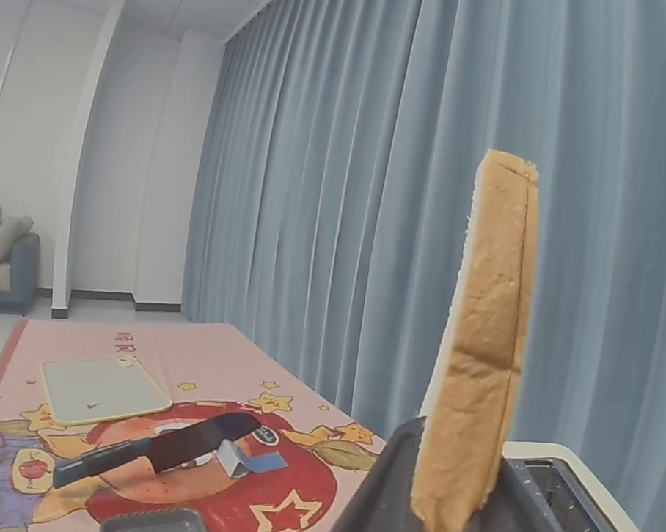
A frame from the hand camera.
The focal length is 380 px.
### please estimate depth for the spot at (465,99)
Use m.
The depth is 1.048 m.

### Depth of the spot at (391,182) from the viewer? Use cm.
It's 125.8 cm away.

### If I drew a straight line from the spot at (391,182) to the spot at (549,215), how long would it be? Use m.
Close to 0.588 m.

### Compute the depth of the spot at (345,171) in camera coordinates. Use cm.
The spot at (345,171) sits about 153.1 cm away.

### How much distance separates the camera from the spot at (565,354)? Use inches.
31.3 in or so.

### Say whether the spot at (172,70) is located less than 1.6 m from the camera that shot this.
No

